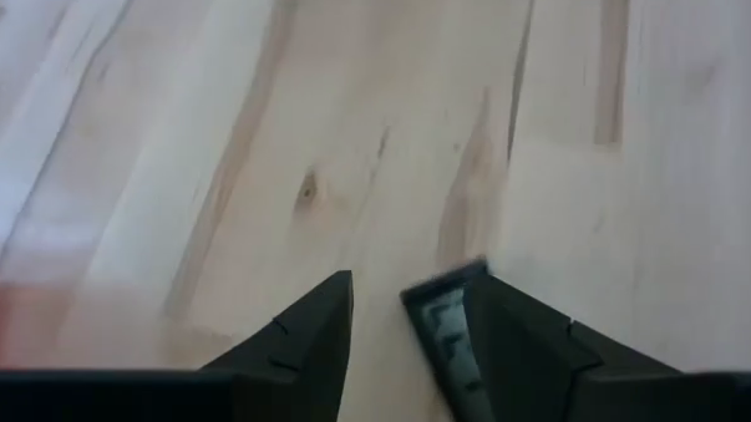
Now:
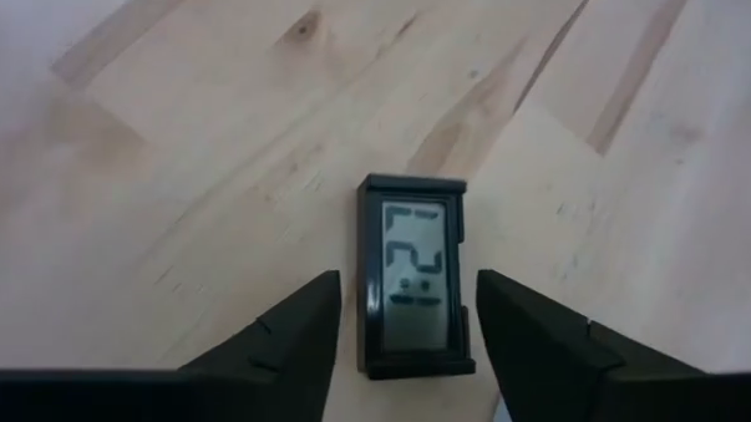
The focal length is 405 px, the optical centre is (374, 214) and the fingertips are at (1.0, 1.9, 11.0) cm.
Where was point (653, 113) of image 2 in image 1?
[654, 75]
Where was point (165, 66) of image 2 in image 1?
[227, 275]
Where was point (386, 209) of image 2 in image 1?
[429, 312]
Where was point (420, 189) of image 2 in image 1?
[448, 283]
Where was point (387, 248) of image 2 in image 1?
[444, 344]
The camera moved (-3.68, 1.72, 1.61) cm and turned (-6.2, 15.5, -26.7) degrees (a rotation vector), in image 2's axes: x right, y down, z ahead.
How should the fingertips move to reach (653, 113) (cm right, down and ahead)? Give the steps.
Same point in image 1: (654, 75)
Lens distortion: small
Corrected for the turn = (654, 75) rotated by (6.2, -15.5, 26.7) degrees = (558, 153)
Shift in x = 558 - 653 = -95 px
Pixels from centre = 558 - 374 = 184 px
Depth = (focal length · move right - pixels from centre · move ahead) / shift = (405 · (-3.68) - 184 · 1.61) / (-95) = (-1490.4 - 296.24) / (-95) = -1786.64 / (-95) = 18.8 cm
Right of the camera = (x - centre x) · depth / focal length = (653 - 374) · 18.8 / 405 = 13.0 cm
Down from the camera = (y - centre y) · depth / focal length = (113 - 214) · 18.8 / 405 = -4.7 cm
From the fingertips = (right, down, depth) - fingertips = (13.0, -4.7, 18.8) - (1.0, 1.9, 11.0) = (12.0, -6.6, 7.8) cm
Between the fingers? no
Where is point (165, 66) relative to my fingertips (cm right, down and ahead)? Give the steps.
Same point in image 1: (227, 275)
Lens distortion: small
Corrected for the turn = (227, 275) rotated by (6.2, -15.5, 26.7) degrees = (86, 127)
Shift in x = 86 - 165 = -79 px
Pixels from centre = 86 - 374 = -288 px
Depth = (focal length · move right - pixels from centre · move ahead) / shift = (405 · (-3.68) - (-288) · 1.61) / (-79) = (-1490.4 - (-463.68)) / (-79) = -1026.72 / (-79) = 13.0 cm
Right of the camera = (x - centre x) · depth / focal length = (165 - 374) · 13.0 / 405 = -6.7 cm
Down from the camera = (y - centre y) · depth / focal length = (66 - 214) · 13.0 / 405 = -4.8 cm
From the fingertips = (right, down, depth) - fingertips = (-6.7, -4.8, 13.0) - (1.0, 1.9, 11.0) = (-7.7, -6.7, 2.0) cm
Between the fingers? no
